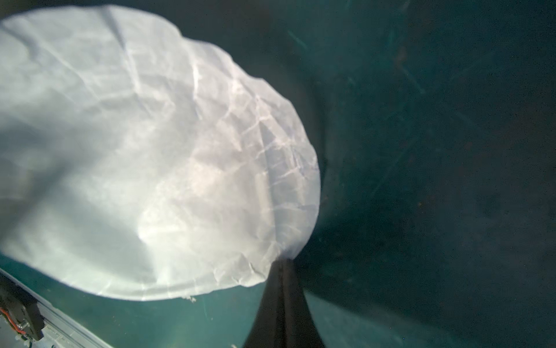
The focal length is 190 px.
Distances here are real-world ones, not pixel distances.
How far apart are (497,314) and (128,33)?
154mm

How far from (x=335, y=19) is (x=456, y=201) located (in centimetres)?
6.9

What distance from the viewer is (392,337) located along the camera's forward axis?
0.281 ft

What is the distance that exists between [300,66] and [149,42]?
0.050m

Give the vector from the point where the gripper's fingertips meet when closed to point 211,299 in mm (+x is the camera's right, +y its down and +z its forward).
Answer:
(-41, 25, 25)

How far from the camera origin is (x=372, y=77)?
64 millimetres

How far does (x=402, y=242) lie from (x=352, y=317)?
4.3 cm

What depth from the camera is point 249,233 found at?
0.092 m

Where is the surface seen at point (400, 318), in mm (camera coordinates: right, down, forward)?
(52, 59, 82)

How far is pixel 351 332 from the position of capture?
0.092m

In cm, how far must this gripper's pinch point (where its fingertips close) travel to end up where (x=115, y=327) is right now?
19.8

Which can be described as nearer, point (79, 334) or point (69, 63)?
point (69, 63)

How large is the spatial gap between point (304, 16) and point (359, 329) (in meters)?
0.123

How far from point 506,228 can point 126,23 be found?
135mm

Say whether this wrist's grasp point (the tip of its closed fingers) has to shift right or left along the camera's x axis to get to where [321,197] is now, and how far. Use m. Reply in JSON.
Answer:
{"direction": "right", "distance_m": 0.018}

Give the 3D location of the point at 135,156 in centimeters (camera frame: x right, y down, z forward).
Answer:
(-5.3, -0.4, 7.2)

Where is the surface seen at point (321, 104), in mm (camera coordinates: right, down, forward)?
(16, -21, 70)

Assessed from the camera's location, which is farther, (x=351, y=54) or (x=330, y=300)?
(x=330, y=300)

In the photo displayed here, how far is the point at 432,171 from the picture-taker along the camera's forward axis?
6.5cm

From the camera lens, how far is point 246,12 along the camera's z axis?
67mm

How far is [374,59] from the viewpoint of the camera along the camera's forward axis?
0.062 m

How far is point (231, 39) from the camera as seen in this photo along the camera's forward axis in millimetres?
68

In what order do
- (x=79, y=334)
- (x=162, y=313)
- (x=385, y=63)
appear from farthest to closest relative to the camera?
(x=79, y=334), (x=162, y=313), (x=385, y=63)

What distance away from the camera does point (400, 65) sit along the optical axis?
0.198ft

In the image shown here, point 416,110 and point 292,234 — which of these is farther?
point 292,234

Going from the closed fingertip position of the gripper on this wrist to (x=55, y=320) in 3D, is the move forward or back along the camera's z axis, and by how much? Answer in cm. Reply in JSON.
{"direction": "forward", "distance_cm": 14.3}

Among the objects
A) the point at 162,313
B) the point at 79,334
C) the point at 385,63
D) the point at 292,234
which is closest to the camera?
the point at 385,63
